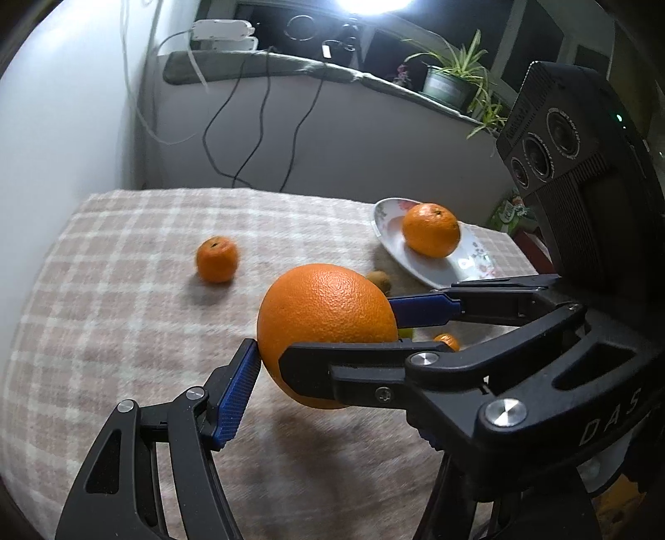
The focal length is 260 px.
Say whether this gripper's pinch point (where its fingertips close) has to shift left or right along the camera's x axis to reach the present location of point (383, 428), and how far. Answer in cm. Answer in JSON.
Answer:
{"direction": "right", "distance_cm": 3.9}

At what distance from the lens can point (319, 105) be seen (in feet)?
1.579

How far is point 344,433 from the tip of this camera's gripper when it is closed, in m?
0.071

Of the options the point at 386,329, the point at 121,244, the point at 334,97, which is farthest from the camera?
the point at 334,97

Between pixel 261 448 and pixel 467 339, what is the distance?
221mm

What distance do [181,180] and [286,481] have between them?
0.632 metres

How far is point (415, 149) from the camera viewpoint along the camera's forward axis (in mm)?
615

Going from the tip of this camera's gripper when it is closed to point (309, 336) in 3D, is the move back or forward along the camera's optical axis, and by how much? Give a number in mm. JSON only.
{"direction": "back", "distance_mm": 39}

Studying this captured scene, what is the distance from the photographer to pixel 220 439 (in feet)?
0.206

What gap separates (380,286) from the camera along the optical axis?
0.731ft

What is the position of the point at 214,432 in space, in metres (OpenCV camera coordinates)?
(-0.035, 0.048, 0.062)

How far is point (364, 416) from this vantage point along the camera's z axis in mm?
157

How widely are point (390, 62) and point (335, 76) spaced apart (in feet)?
2.988

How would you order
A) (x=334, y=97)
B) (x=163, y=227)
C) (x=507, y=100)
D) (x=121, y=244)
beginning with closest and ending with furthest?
(x=121, y=244) < (x=163, y=227) < (x=334, y=97) < (x=507, y=100)

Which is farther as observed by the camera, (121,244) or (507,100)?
(507,100)

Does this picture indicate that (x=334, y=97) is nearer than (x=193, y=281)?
No

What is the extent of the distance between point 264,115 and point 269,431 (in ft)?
1.828

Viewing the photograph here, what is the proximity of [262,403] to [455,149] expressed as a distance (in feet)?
2.587

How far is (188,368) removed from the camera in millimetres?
148

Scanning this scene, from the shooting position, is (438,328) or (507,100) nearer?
(438,328)

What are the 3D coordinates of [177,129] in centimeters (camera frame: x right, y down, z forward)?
(-33.5, -32.7, 42.9)

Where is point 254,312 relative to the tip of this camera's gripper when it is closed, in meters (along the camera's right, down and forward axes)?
(-0.059, -0.006, 0.067)

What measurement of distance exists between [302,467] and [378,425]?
60 millimetres

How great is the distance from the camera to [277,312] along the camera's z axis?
3.97 inches

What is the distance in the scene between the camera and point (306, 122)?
1.664ft

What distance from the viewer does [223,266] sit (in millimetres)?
196

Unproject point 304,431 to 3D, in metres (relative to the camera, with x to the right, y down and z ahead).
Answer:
(-0.015, 0.099, 0.140)
